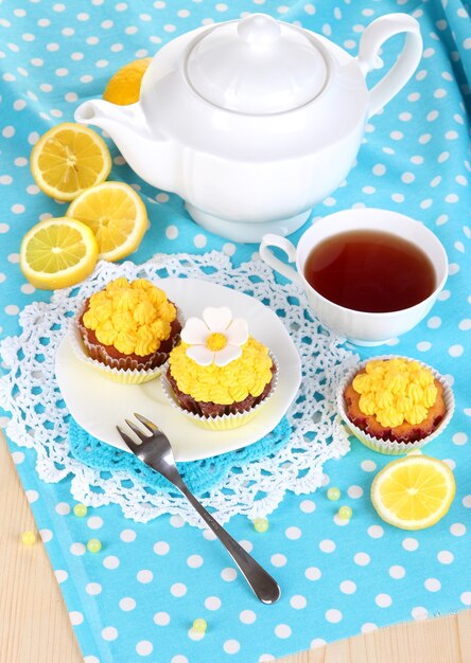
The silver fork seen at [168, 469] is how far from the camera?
Roughly 93.4 centimetres.
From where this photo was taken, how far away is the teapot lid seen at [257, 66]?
Roughly 98.0 centimetres.
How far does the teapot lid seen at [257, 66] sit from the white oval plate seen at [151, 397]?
Roughly 23.3 centimetres.
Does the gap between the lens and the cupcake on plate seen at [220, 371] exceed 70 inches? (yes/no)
No.
